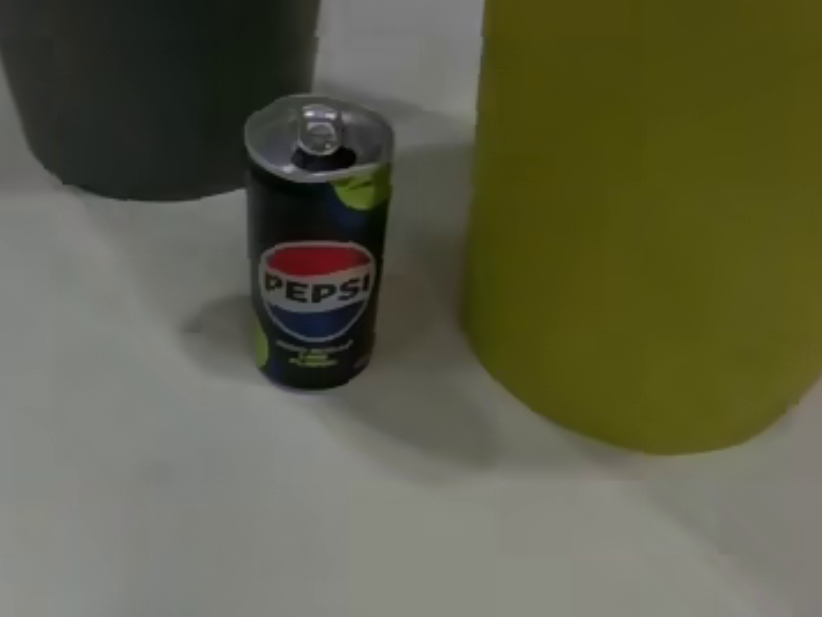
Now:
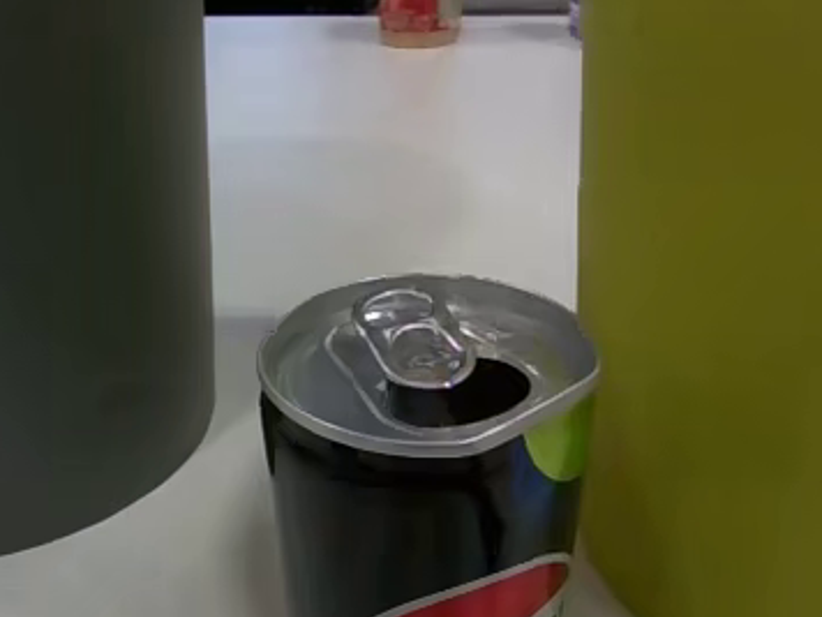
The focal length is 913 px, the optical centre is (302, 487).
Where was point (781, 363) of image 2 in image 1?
[503, 188]
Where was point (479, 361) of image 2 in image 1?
[340, 147]
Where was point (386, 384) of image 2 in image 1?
[297, 148]
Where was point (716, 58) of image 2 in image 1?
[494, 28]
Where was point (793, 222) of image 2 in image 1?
[507, 118]
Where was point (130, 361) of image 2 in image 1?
[239, 106]
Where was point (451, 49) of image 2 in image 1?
out of view
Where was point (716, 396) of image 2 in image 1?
[487, 200]
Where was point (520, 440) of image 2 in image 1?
[332, 183]
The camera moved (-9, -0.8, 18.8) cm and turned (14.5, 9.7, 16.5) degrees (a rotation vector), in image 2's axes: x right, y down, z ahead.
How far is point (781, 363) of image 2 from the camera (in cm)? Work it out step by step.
Match in image 1: (503, 188)
Lens distortion: small
Without the rotation = (503, 188) rotated by (-14.5, -9.7, -16.5) degrees = (286, 409)
Parallax in x = 286 − 781 = -495 px
Pixels from centre = 286 − 302 = -16 px
Depth = (focal length × move right − pixels from centre × move ahead) / parallax = (913 × (-9) − (-16) × 18.8) / (-495) = (-8217 − (-300.8)) / (-495) = -7916.2 / (-495) = 16.0 cm
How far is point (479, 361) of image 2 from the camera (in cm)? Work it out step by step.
Match in image 1: (340, 147)
Lens distortion: small
Without the rotation = (340, 147) rotated by (-14.5, -9.7, -16.5) degrees = (126, 411)
Parallax in x = 126 − 479 = -353 px
Pixels from centre = 126 − 302 = -176 px
Depth = (focal length × move right − pixels from centre × move ahead) / parallax = (913 × (-9) − (-176) × 18.8) / (-353) = (-8217 − (-3308.8)) / (-353) = -4908.2 / (-353) = 13.9 cm
